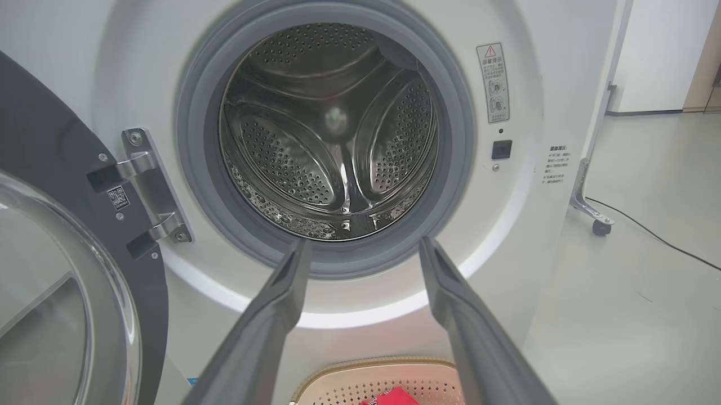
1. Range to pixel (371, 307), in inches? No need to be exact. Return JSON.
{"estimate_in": 16}
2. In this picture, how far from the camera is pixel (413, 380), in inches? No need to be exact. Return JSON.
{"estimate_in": 17}
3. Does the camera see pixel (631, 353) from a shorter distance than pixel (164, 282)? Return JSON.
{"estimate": false}
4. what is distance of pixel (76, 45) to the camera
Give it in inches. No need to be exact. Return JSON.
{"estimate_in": 9}
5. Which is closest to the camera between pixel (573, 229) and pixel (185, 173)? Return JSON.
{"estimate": "pixel (185, 173)"}
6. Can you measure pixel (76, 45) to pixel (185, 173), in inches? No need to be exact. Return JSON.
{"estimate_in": 6}
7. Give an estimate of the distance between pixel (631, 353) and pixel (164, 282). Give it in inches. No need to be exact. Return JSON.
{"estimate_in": 40}
